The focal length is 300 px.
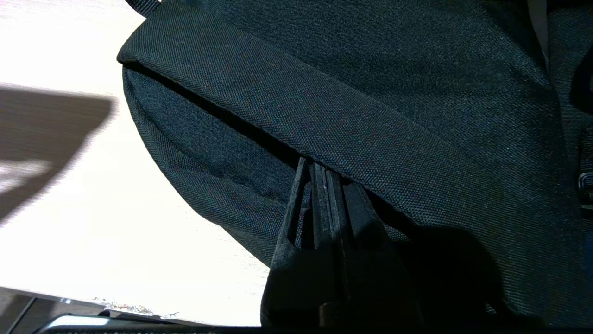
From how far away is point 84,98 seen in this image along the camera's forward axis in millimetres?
272

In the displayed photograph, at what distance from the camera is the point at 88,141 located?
0.246m

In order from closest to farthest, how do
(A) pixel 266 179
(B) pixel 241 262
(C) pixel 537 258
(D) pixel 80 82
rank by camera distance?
(C) pixel 537 258 < (A) pixel 266 179 < (B) pixel 241 262 < (D) pixel 80 82

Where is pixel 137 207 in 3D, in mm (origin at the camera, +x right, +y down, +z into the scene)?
(-114, 28, 213)

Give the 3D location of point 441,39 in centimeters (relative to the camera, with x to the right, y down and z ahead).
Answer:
(7.9, -7.1, 16.4)

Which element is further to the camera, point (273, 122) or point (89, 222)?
point (89, 222)

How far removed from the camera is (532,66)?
15.0 cm

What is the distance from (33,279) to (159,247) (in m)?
0.076

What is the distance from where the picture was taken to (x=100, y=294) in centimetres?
18.2

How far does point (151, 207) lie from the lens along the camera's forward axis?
8.39 inches

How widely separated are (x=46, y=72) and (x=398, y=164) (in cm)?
34.7

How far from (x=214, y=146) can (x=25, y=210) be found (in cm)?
17.0

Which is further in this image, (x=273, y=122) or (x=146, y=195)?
(x=146, y=195)

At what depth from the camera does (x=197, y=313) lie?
0.586 ft

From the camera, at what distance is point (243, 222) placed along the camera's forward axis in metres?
0.138

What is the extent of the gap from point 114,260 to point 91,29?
27.3 cm

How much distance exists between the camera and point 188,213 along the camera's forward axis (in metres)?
0.213
